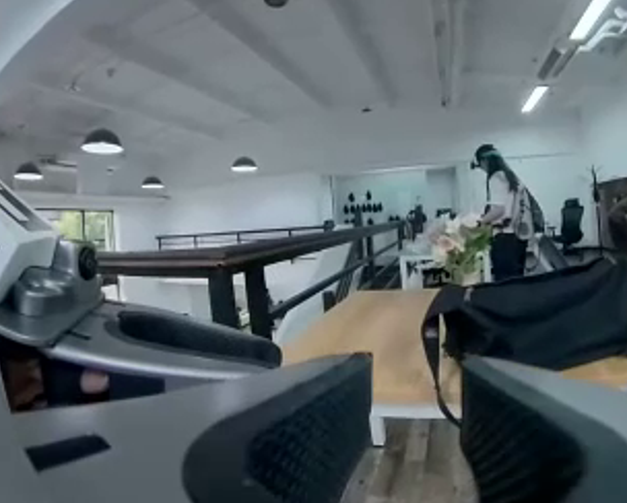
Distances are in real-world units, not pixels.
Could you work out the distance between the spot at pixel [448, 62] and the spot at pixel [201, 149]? About 16.7 ft
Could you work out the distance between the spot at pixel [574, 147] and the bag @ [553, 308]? About 19.7 ft
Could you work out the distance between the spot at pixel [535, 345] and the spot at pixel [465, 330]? About 0.4 ft
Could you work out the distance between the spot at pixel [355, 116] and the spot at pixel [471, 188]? About 8.8 ft
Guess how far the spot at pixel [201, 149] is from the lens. About 21.1 ft
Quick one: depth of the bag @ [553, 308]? About 1.5 ft
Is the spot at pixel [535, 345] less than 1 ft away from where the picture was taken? No
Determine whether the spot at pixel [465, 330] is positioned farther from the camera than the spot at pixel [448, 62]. No
